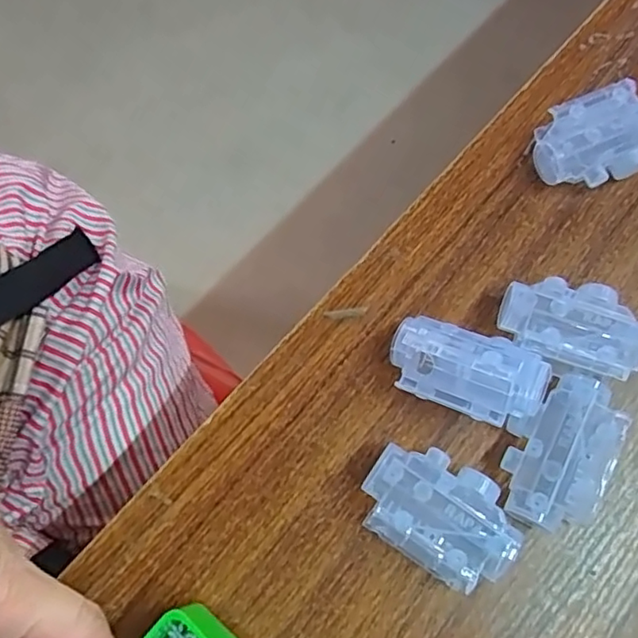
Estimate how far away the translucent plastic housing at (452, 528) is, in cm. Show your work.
Opposite edges: (374, 464), (514, 562)
Physical size ≈ 7.5 cm
Size in pixels = √((514 − 374)² + (562 − 464)²) = 171 px
Focal length ≈ 610 px
Depth = focal length × physical size / size in pixels = 610 × 7.5 / 171 = 26.8 cm
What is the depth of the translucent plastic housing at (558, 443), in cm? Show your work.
Opposite edges: (595, 379), (528, 524)
Physical size ≈ 7.3 cm
Size in pixels = √((595 − 528)² + (524 − 379)²) = 160 px
Depth = focal length × physical size / size in pixels = 610 × 7.3 / 160 = 27.8 cm
